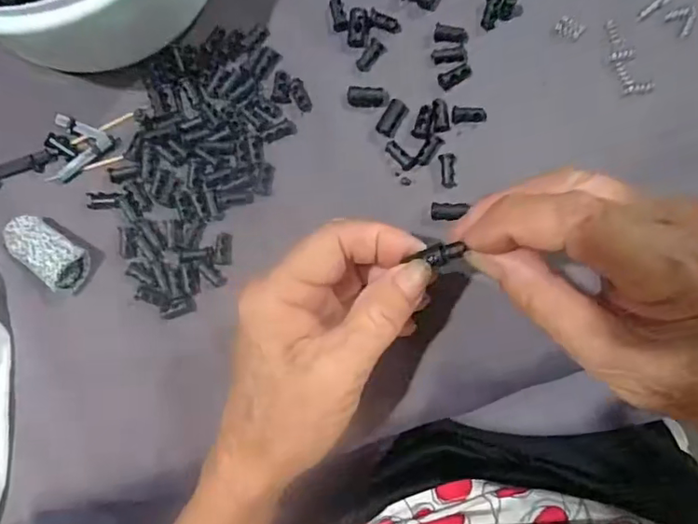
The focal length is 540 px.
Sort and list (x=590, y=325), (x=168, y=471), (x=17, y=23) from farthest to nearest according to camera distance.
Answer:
(x=168, y=471), (x=17, y=23), (x=590, y=325)

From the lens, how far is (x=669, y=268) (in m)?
0.164

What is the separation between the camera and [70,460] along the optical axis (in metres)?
0.278

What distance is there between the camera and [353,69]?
0.289 m

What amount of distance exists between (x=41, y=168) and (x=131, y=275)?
7.9 cm

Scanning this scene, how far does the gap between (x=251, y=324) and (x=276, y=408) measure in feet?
0.112

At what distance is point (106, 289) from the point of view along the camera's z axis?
28.3 centimetres

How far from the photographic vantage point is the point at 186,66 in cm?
28.9

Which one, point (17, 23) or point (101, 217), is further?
point (101, 217)

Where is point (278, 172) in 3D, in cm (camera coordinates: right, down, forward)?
(-3.8, -4.8, 28.6)

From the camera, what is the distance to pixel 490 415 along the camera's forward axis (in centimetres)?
36.8

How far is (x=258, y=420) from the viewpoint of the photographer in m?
0.206

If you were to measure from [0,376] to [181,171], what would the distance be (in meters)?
0.144

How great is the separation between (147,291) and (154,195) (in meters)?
0.051

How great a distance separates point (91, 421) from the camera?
279 mm

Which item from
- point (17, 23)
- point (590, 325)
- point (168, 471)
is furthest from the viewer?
point (168, 471)

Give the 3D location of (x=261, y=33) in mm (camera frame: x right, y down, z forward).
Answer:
(-47, -122, 291)

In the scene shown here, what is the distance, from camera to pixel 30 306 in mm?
282

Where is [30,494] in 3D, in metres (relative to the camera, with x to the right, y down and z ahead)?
(-0.168, 0.122, 0.275)

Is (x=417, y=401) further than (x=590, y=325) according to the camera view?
Yes

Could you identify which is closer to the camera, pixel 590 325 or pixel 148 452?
pixel 590 325

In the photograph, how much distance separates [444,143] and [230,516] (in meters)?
0.205

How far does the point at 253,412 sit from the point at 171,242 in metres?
0.116
